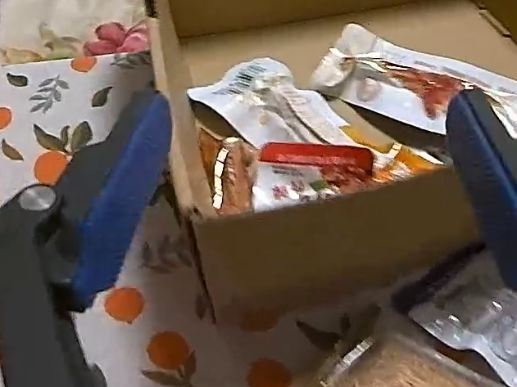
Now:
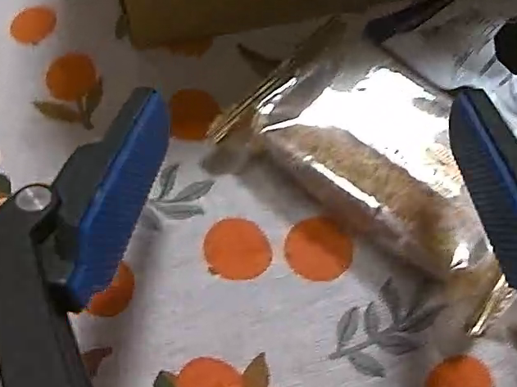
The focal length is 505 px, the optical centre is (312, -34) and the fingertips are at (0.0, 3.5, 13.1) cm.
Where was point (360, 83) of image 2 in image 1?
[398, 361]
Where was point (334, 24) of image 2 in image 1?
[374, 309]
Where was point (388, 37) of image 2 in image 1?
[412, 306]
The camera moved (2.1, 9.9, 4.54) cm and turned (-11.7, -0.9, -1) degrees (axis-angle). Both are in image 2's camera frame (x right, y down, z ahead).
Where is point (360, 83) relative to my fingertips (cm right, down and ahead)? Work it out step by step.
In image 1: (398, 361)
Lens distortion: too large to triangulate
Depth ~ 15.7 cm
Right of the camera = (x - centre x) * depth / focal length = (360 - 312) * 15.7 / 505 = 1.5 cm
Down from the camera = (y - centre y) * depth / focal length = (83 - (-34)) * 15.7 / 505 = 3.6 cm
From the fingertips = (right, down, depth) - fingertips = (1.5, 3.6, 15.7) - (0.0, 3.5, 13.1) = (1.5, 0.1, 2.6) cm
Would closing now pinch that exact spot? no
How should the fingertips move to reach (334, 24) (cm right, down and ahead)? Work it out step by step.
In image 1: (374, 309)
Lens distortion: too large to triangulate
Depth ~ 18.1 cm
Right of the camera = (x - centre x) * depth / focal length = (334 - 312) * 18.1 / 505 = 0.8 cm
Down from the camera = (y - centre y) * depth / focal length = (24 - (-34)) * 18.1 / 505 = 2.1 cm
From the fingertips = (right, down, depth) - fingertips = (0.8, 2.1, 18.1) - (0.0, 3.5, 13.1) = (0.8, -1.4, 5.0) cm
Would closing now pinch that exact spot? no
